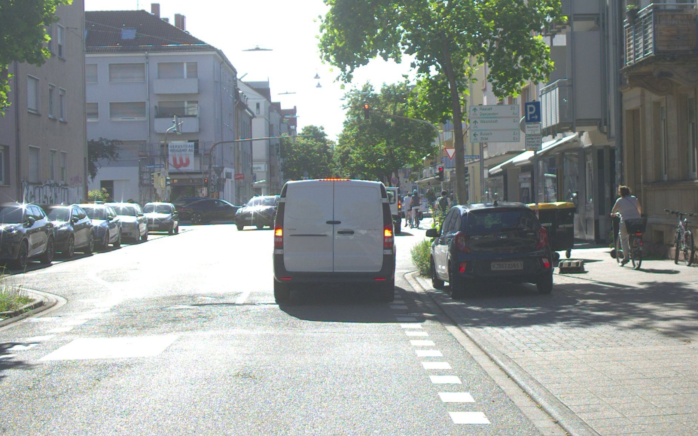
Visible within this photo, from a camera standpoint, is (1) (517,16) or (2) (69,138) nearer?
(1) (517,16)

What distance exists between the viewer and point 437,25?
25357 millimetres

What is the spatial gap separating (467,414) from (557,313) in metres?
8.27

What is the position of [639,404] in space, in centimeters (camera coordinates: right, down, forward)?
(218, 138, 963)

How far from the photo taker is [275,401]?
9.97 meters

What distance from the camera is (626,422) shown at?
8.86 meters

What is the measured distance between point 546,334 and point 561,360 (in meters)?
2.50

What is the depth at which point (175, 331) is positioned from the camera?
1572cm

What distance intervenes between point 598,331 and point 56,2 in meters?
9.32

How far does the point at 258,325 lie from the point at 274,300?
385cm

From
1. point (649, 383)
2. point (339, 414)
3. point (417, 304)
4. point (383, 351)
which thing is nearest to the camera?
point (339, 414)

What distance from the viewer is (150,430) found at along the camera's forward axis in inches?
343

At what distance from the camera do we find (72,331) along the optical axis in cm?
1629

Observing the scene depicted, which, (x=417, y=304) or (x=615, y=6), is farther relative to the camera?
(x=615, y=6)

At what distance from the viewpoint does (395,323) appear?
16.8m

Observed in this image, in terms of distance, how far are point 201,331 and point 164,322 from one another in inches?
57.5

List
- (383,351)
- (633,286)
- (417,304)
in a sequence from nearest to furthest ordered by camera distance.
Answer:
(383,351)
(417,304)
(633,286)

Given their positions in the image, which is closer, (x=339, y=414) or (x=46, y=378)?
(x=339, y=414)

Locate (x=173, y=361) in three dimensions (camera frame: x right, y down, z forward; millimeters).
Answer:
(-1736, 1404, 12662)

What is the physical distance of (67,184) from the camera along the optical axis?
179ft

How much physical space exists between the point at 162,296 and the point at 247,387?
10.7m

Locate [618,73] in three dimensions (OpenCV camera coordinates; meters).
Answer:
(7.12, -3.79, 33.88)

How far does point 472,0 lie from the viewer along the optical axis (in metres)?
25.1
